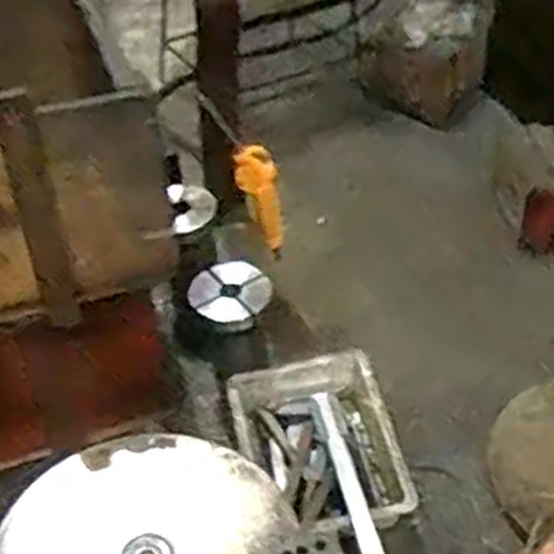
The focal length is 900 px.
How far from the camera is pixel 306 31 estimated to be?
9.505 ft

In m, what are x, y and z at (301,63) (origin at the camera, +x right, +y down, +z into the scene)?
(0.082, -0.648, 2.907)

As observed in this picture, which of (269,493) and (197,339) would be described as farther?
(197,339)

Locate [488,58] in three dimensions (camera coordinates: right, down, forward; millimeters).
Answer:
(588, -596, 2572)

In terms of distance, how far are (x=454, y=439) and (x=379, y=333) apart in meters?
0.545

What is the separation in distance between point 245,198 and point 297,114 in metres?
1.682

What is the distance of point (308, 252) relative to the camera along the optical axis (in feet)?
7.355

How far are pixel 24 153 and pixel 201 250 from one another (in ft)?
1.030

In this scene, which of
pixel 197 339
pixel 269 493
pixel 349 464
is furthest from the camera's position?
pixel 197 339

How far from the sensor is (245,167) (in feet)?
3.258

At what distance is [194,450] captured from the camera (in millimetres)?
610

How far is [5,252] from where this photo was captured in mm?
628

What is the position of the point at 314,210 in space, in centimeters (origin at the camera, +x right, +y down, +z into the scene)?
(10.1, -16.6, 237.2)

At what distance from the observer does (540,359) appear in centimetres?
218.8

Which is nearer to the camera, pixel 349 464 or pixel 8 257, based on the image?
pixel 8 257

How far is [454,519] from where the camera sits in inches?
58.77

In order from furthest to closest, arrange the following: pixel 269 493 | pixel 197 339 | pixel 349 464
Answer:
pixel 197 339
pixel 349 464
pixel 269 493

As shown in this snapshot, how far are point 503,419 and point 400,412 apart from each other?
227 millimetres

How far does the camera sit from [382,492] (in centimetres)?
73.5

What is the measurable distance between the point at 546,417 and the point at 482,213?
0.771 m

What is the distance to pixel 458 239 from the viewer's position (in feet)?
7.681

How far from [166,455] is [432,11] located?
2.208 metres
